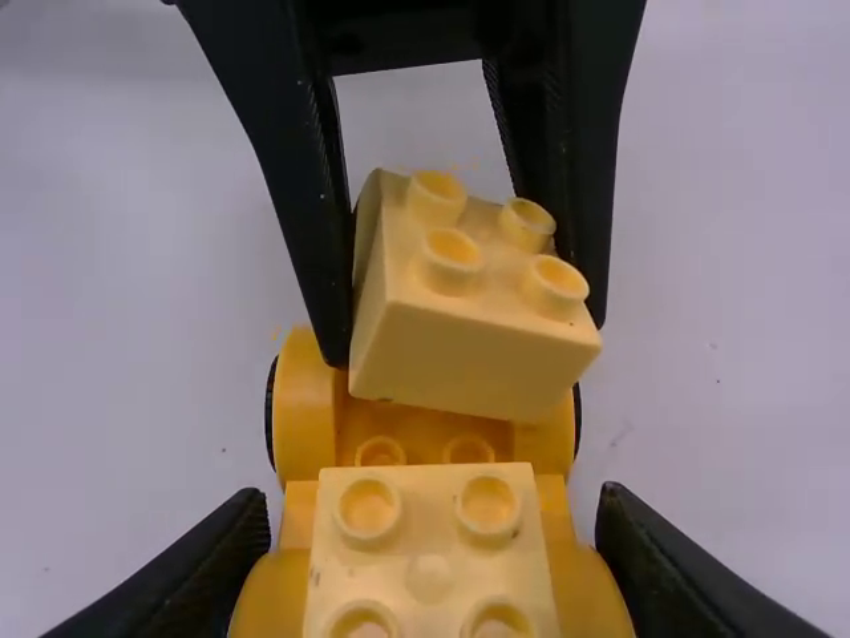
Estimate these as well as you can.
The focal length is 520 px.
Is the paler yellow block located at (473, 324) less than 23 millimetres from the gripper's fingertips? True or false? False.
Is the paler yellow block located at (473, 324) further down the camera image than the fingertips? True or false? False.
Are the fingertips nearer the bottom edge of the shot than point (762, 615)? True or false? False.
